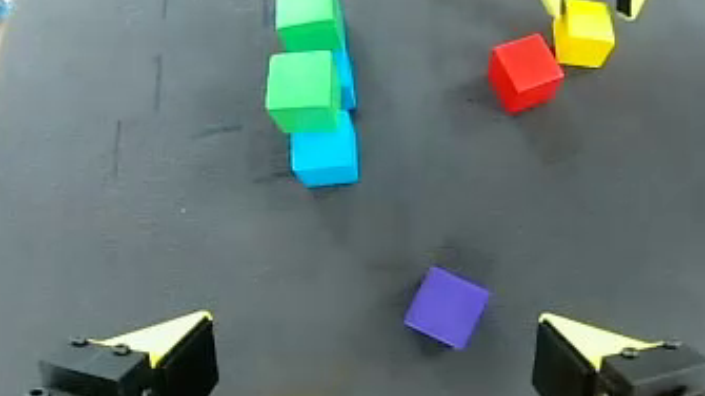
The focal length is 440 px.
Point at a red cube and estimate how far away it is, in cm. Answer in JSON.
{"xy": [525, 70], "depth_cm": 22.6}
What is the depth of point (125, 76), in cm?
28.6
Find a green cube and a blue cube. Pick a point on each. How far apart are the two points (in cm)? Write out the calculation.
Green cube: pixel (304, 76), depth ≈ 20.2 cm
Blue cube: pixel (323, 159), depth ≈ 21.8 cm
Offset across the image ≈ 3.9 cm
Depth offset = 21.8 − 20.2 = 1.6 cm
Distance = √(offset across the image² + depth offset²) = √(3.9² + 1.6²) = 4.2 cm
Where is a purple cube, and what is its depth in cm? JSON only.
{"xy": [445, 312], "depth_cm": 18.9}
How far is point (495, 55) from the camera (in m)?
0.233
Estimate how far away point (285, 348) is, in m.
0.218
